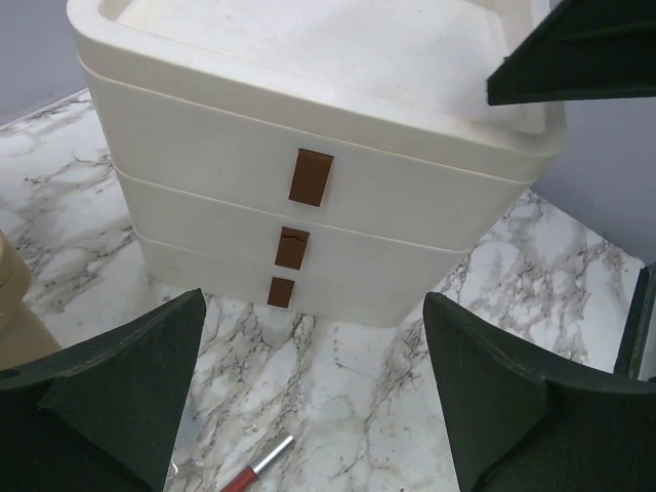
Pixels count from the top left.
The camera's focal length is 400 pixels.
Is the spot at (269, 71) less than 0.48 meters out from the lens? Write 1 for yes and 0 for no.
1
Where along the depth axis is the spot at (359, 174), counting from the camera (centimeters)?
23.6 centimeters or so.
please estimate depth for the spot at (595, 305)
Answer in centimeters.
About 49.9 centimeters.
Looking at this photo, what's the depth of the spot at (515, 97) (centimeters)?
Somewhere near 18.2 centimeters.
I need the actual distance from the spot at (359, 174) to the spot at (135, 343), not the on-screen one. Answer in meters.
About 0.166 meters, straight-line.
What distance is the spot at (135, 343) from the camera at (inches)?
Depth: 3.9 inches.
